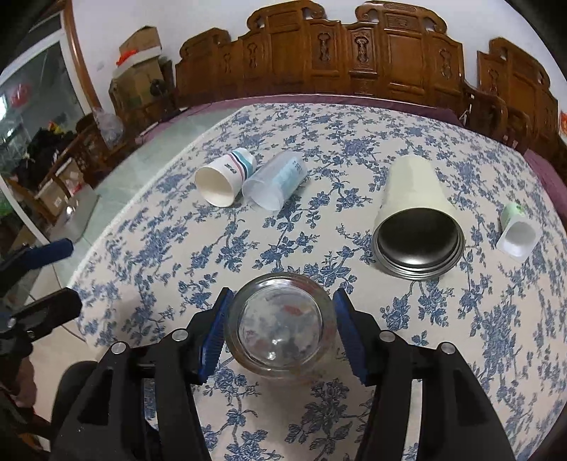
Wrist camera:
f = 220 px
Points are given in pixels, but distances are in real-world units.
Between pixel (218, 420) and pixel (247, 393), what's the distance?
4.1 centimetres
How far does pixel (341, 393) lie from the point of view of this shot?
14.4 centimetres
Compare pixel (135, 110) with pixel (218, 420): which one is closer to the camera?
pixel (218, 420)
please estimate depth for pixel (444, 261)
17.0 centimetres
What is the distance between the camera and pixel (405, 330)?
16.6 centimetres
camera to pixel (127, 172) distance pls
54.4 centimetres
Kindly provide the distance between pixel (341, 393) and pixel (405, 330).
8.1 centimetres
